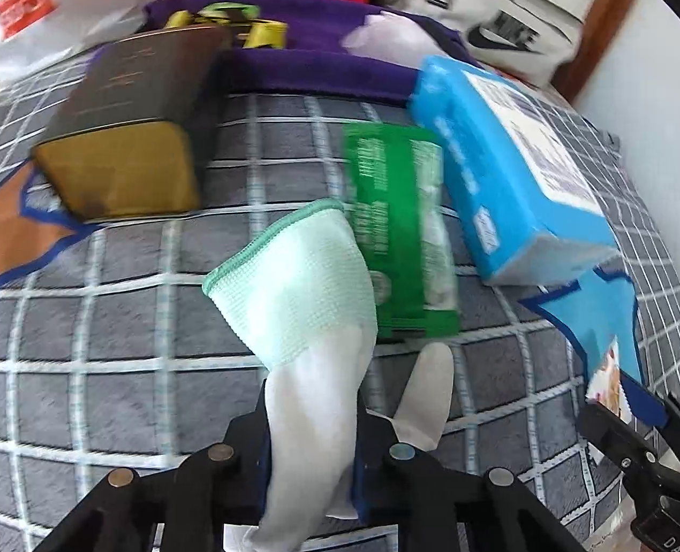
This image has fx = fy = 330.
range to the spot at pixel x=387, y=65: 205 millimeters
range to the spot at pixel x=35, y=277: 116 millimeters
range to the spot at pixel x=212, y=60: 140 millimeters
